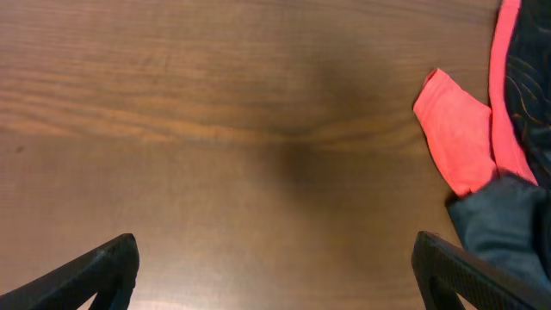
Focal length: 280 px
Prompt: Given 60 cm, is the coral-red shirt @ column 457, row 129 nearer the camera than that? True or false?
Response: true

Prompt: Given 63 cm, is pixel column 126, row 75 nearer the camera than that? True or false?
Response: true

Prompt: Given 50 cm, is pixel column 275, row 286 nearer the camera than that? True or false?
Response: true

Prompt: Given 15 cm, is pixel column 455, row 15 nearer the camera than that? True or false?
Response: false

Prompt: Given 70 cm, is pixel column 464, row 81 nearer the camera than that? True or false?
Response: true

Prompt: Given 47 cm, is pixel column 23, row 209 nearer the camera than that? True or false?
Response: true

